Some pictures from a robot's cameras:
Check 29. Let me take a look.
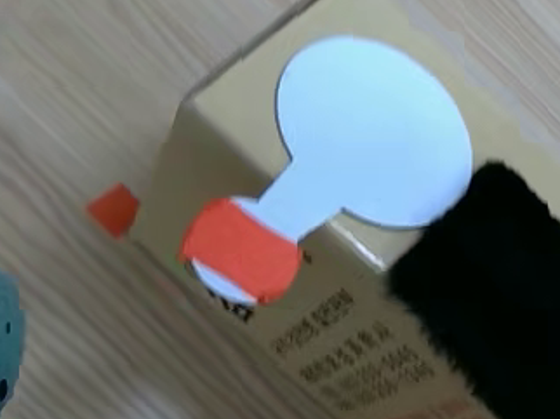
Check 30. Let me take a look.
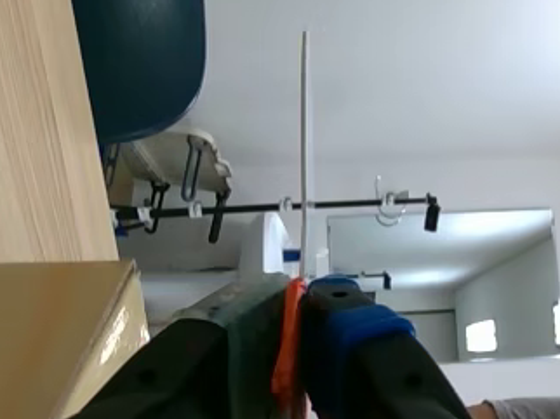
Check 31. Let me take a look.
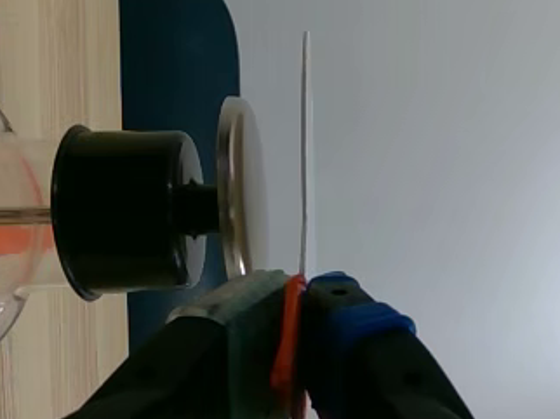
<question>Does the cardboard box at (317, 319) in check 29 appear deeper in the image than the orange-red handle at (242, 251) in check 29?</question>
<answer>Yes</answer>
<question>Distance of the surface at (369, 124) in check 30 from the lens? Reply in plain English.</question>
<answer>Maybe 239.5 cm.</answer>
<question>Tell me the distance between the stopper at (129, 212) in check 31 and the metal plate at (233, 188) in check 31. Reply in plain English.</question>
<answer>My estimate is 2.4 cm.</answer>
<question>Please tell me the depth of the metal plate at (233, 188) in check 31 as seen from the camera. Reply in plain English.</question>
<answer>13.9 cm or so.</answer>
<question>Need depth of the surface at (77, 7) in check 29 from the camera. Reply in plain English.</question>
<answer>Maybe 33.3 cm.</answer>
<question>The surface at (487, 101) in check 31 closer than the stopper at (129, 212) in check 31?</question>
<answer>No</answer>
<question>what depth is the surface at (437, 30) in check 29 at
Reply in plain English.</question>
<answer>The camera is 41.9 cm from the surface at (437, 30) in check 29.</answer>
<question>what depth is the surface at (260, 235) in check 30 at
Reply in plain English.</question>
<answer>It's 224.1 cm away.</answer>
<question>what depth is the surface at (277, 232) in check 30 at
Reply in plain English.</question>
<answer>Roughly 243.2 cm.</answer>
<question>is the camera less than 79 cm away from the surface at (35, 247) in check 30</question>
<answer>Yes</answer>
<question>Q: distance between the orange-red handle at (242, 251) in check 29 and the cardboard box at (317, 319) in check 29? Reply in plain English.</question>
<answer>Approximately 6.0 cm.</answer>
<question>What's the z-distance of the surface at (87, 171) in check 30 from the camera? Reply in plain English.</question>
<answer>About 51.8 cm from the camera.</answer>
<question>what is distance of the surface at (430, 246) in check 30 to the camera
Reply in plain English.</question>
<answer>Its depth is about 296.6 cm.</answer>
